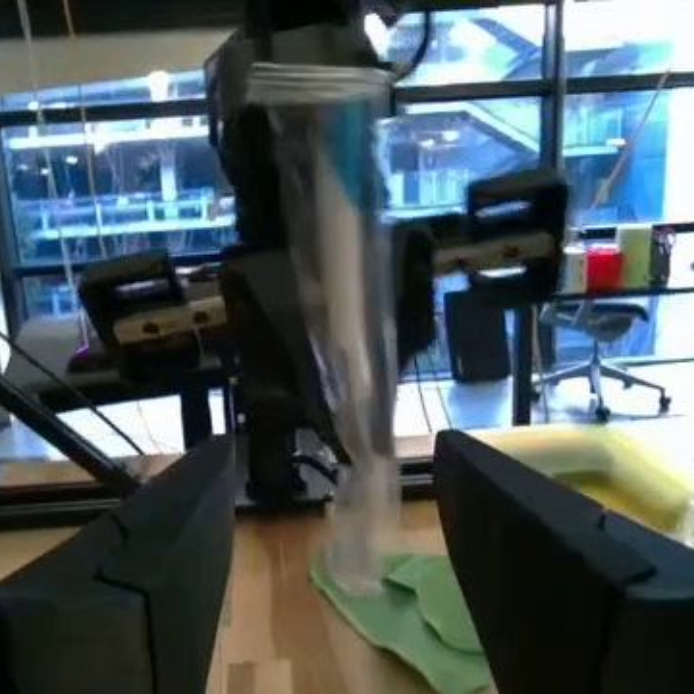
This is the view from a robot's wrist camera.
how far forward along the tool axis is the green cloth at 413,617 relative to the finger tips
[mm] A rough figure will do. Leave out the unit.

276

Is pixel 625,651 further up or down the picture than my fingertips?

down

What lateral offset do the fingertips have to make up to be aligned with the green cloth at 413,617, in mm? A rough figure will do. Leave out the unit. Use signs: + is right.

86

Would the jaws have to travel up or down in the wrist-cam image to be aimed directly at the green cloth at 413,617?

down

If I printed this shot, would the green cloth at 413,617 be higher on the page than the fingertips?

no

